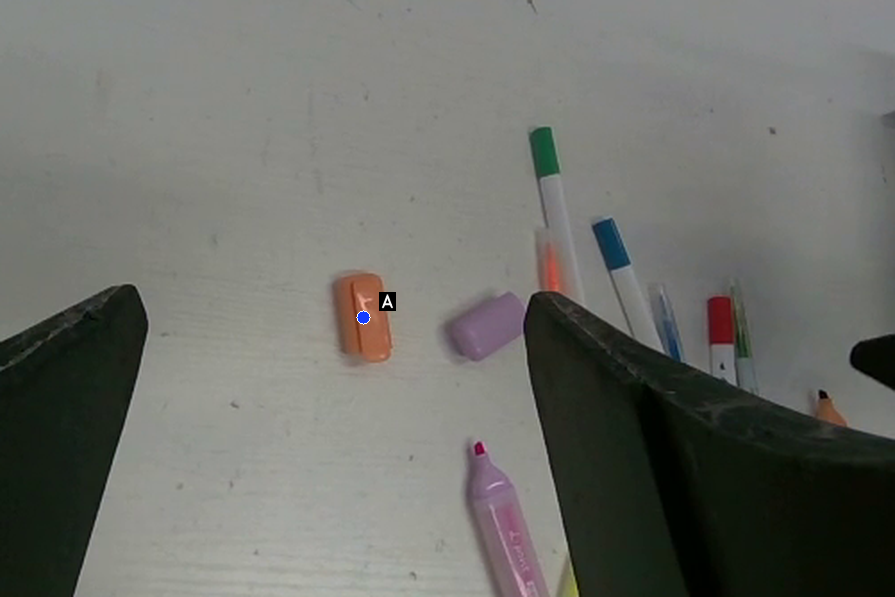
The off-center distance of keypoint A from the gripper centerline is 0.008 m to the right.
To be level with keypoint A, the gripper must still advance 0.106 m.
